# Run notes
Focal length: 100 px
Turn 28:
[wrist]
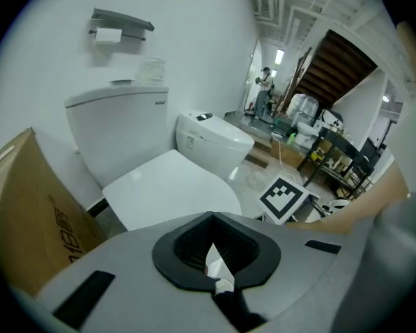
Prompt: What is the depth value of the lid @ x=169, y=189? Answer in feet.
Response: roughly 1.1 feet

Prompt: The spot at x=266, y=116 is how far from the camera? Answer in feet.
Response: roughly 10.2 feet

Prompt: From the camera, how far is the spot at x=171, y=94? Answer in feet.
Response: roughly 2.2 feet

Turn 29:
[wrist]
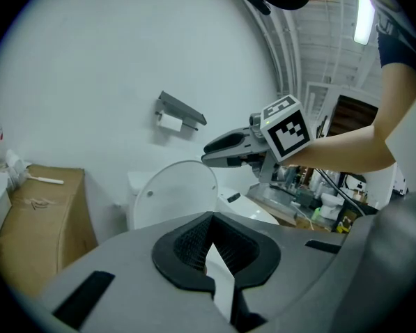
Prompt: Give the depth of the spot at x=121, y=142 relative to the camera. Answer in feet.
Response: roughly 1.3 feet

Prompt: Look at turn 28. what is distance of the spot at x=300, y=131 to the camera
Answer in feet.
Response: roughly 5.5 feet

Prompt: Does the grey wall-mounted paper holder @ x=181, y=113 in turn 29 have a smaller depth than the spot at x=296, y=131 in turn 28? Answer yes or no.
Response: yes

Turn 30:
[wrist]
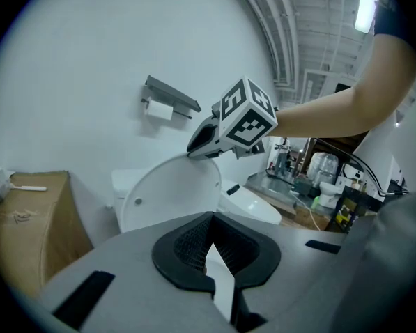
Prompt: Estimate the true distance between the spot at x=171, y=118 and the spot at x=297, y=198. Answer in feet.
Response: roughly 7.7 feet

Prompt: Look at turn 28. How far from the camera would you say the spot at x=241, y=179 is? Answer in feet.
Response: roughly 3.6 feet

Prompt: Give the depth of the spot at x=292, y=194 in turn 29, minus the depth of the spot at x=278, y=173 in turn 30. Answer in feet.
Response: -2.1 feet

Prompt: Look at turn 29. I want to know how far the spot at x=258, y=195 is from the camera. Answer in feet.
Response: roughly 6.5 feet

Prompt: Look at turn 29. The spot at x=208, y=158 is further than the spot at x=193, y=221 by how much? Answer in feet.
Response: roughly 0.4 feet

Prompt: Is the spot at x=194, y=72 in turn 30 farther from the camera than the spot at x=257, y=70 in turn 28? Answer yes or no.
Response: no

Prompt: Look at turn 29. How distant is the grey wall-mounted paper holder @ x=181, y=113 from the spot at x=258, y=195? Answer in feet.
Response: roughly 6.8 feet

